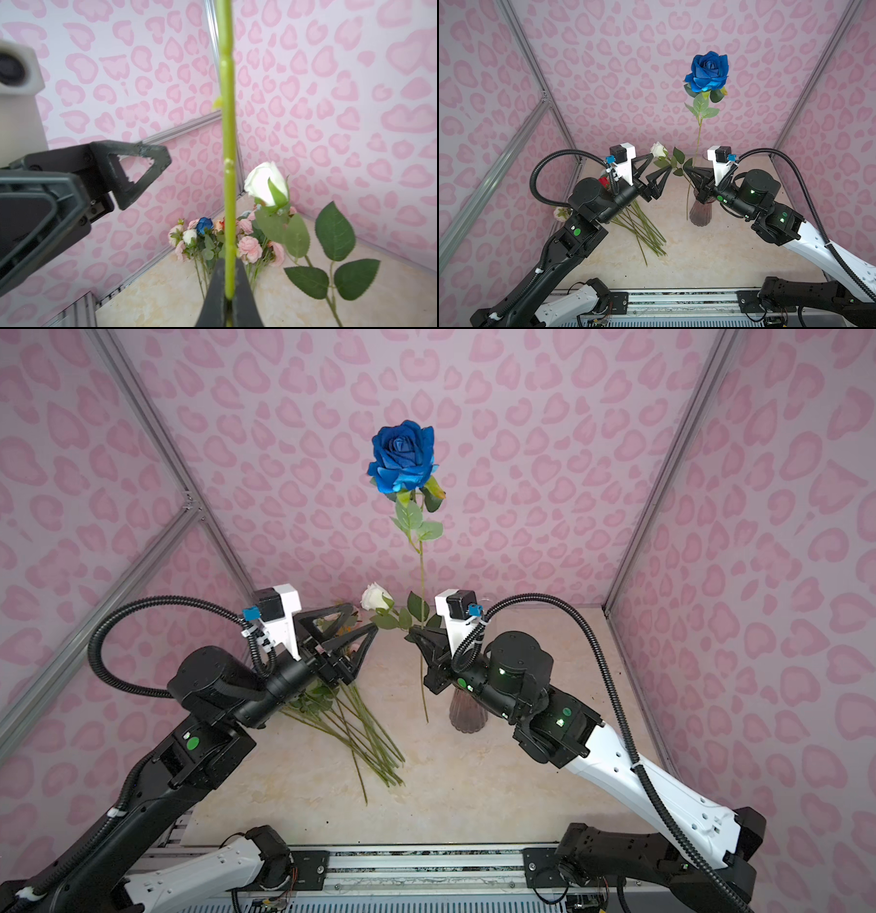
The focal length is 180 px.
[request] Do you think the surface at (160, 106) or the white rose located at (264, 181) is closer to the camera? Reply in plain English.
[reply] Between the surface at (160, 106) and the white rose located at (264, 181), the one closer to the camera is the white rose located at (264, 181).
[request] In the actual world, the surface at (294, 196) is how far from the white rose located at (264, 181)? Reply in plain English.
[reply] Measured in 3D, the distance from the surface at (294, 196) to the white rose located at (264, 181) is 599 millimeters.
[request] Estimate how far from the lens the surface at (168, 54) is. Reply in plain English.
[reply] Relative to the camera, the surface at (168, 54) sits at a depth of 655 millimeters.
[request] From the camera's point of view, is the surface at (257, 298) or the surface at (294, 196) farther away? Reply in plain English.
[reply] Out of the surface at (294, 196) and the surface at (257, 298), the one further from the camera is the surface at (294, 196).
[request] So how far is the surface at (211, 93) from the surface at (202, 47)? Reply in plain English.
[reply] distance from the surface at (211, 93) to the surface at (202, 47) is roughly 161 millimeters
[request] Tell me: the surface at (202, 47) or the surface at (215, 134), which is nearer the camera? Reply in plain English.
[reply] Between the surface at (202, 47) and the surface at (215, 134), the one more in the foreground is the surface at (202, 47).
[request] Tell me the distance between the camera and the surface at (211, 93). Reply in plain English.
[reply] From the look of it, the surface at (211, 93) is 785 millimeters from the camera.
